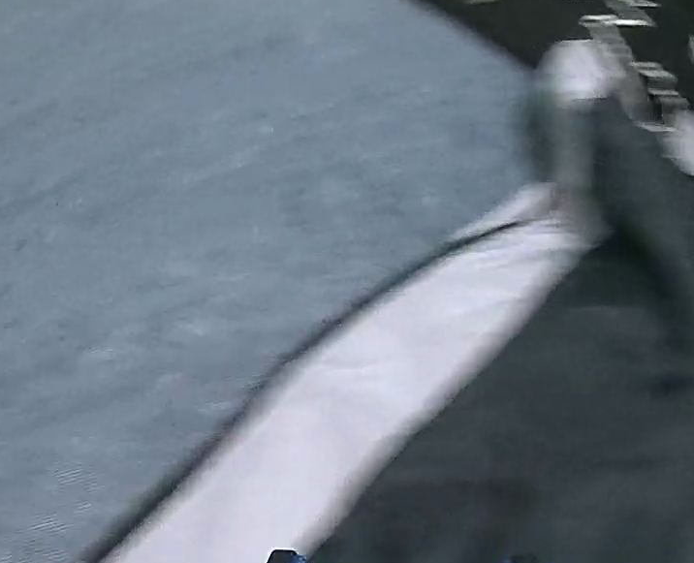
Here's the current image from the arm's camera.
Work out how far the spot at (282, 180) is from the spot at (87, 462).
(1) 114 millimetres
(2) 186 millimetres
2

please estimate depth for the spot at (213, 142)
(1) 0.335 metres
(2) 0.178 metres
1

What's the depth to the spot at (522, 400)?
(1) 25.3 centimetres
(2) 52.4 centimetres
1

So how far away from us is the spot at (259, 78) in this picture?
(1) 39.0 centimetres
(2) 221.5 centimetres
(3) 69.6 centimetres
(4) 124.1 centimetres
1

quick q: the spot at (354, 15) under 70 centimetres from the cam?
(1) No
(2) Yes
2

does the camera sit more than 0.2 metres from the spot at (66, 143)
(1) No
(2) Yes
2

